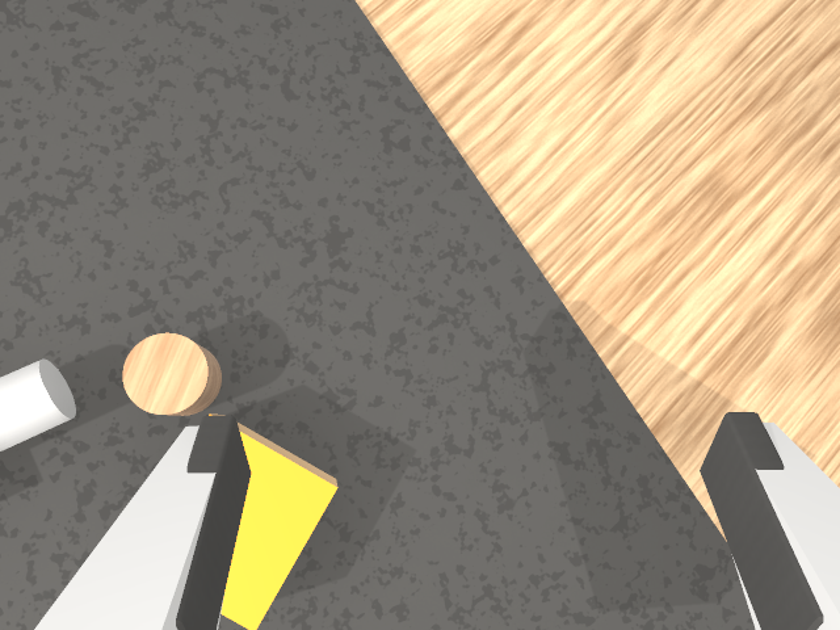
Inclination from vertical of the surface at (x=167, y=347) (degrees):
90
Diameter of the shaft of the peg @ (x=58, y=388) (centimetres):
2
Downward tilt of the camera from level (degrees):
78
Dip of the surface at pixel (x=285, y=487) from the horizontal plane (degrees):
0
